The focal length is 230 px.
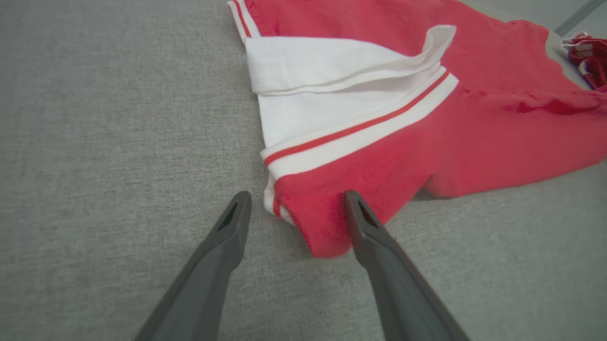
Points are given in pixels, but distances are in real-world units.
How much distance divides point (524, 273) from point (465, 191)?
6.8 centimetres

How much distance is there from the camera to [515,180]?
0.17 m

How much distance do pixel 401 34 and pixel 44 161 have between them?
0.819ft

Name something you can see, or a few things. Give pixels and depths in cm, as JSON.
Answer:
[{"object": "white sleeve", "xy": [331, 108], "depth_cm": 13.4}]

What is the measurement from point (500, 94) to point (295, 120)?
18.5cm

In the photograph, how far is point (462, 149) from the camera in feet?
0.51

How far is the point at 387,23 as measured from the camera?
0.20m

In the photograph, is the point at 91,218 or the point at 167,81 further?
the point at 167,81

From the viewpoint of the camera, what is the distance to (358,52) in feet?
0.47

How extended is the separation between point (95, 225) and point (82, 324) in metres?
0.04

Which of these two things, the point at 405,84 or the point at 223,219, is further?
the point at 405,84

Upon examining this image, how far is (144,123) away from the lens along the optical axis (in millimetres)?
116

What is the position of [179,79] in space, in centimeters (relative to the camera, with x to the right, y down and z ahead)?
(-7.1, -5.9, 13.2)

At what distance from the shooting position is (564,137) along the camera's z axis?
0.647ft

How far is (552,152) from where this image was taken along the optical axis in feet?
0.61

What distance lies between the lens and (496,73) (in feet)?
0.70

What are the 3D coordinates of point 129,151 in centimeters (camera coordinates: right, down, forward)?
(-8.3, -1.4, 10.8)
